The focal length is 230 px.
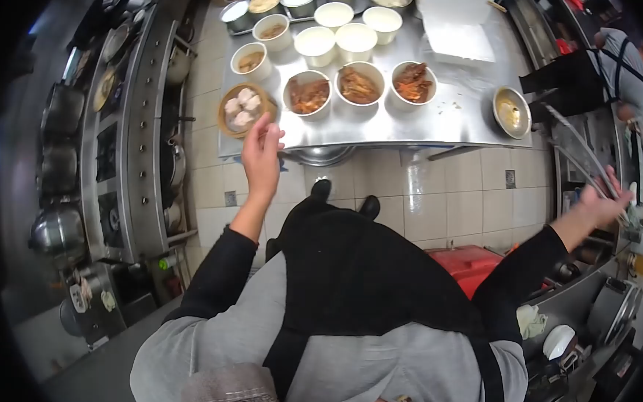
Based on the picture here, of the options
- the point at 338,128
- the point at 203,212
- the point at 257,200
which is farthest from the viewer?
the point at 203,212

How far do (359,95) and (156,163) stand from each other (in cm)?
128.7

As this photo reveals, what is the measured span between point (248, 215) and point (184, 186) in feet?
5.160

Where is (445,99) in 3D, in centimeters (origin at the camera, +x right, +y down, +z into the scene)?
(31.9, -26.7, 48.4)

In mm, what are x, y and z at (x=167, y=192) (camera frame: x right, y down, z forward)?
(-1057, -61, 1292)

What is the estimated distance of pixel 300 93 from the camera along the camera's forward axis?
482mm

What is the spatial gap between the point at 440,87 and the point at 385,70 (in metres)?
0.152

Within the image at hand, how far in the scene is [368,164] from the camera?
1.332 m

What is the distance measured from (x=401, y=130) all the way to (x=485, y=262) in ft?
2.987

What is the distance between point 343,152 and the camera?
1110 mm

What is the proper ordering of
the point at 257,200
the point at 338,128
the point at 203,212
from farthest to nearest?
1. the point at 203,212
2. the point at 338,128
3. the point at 257,200

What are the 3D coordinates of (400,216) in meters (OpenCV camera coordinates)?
(0.498, 0.099, 1.369)

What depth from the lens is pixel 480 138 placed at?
48.5cm

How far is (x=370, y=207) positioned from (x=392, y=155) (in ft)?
1.177

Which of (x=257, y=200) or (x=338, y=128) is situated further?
(x=338, y=128)

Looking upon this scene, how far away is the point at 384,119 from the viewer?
520mm

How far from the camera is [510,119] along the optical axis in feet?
1.493

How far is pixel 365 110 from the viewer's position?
51.9cm

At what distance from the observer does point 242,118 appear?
485 mm

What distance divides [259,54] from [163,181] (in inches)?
45.91

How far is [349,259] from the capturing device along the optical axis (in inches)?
11.62
